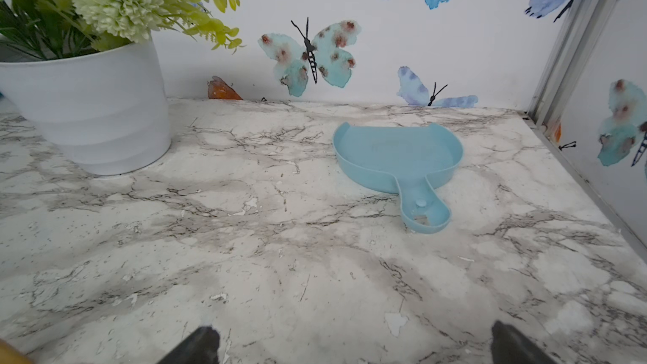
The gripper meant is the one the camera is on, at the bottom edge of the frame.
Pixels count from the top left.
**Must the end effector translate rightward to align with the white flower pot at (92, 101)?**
No

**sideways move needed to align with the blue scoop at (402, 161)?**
59 millimeters right

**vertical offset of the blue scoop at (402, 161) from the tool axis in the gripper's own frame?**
32 millimeters down

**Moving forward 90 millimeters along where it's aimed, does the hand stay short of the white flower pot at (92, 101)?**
Yes

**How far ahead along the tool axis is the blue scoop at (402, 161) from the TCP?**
226 millimeters

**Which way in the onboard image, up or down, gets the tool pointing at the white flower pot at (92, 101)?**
Up

